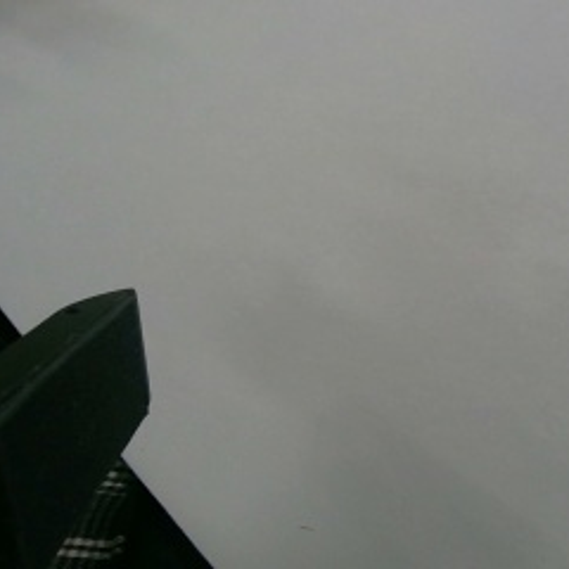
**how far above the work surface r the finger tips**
I'd estimate 7.5 cm.

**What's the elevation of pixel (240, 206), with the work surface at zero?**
It's 0.0 cm up.

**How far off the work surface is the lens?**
The camera is at 17.8 cm.

